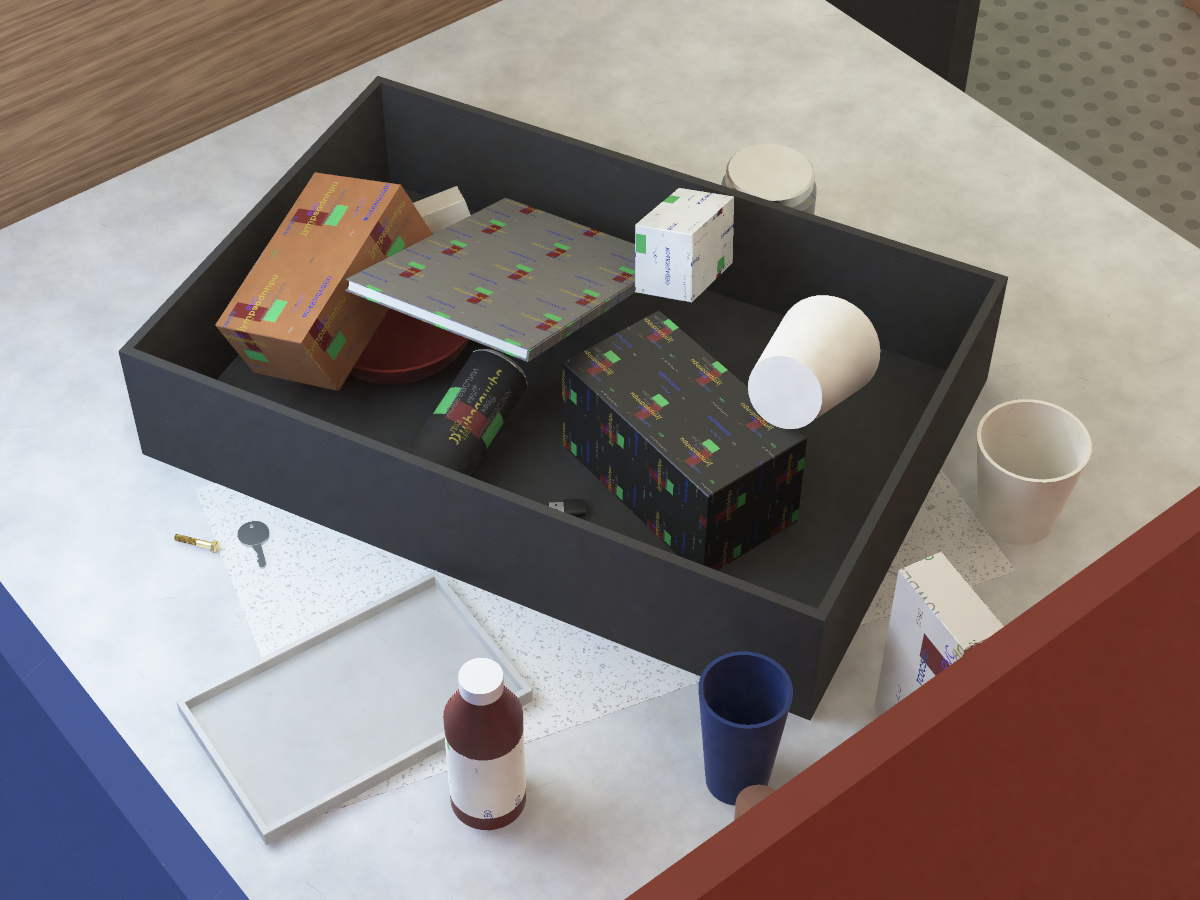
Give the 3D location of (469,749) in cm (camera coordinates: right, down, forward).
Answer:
(-8.8, 20.3, 137.7)

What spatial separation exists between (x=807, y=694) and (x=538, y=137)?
1.919 ft

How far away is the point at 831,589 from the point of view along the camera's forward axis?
144.6cm

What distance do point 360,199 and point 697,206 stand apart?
0.914 feet

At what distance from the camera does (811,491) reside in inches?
65.56

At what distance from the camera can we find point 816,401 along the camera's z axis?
155.4 centimetres

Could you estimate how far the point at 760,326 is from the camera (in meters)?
1.797

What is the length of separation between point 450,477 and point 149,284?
46.6cm

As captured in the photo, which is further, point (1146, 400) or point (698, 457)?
point (1146, 400)

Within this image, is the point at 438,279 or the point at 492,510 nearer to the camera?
the point at 492,510

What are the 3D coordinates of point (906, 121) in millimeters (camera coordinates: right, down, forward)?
(301, -323, 2001)

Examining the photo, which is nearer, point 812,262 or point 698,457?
point 698,457

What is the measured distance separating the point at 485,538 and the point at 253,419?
20.7cm

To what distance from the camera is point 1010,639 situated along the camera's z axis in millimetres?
986

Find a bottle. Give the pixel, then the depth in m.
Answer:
(485, 748), 1.374 m

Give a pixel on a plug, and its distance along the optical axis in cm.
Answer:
(571, 507), 164.1 cm

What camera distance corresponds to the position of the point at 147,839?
0.875 metres

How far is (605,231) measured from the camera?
6.031 ft

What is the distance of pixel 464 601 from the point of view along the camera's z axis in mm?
1589
